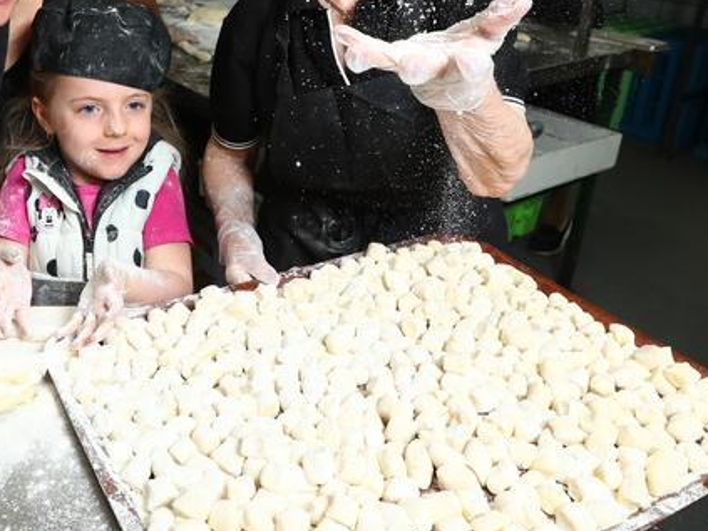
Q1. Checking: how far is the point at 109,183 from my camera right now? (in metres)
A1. 1.32 metres

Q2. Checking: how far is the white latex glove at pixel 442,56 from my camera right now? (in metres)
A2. 1.06 metres

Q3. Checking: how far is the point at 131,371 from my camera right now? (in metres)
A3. 1.03 metres

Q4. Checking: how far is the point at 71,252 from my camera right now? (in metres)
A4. 1.30 metres

